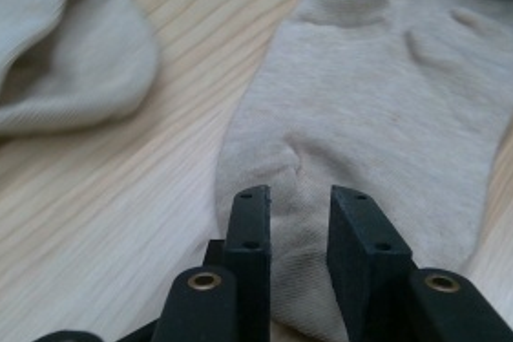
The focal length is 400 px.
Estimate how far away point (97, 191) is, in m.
0.12
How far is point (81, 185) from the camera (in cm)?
12.2
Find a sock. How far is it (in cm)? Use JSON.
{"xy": [380, 101], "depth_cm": 12.3}
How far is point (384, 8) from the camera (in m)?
0.15
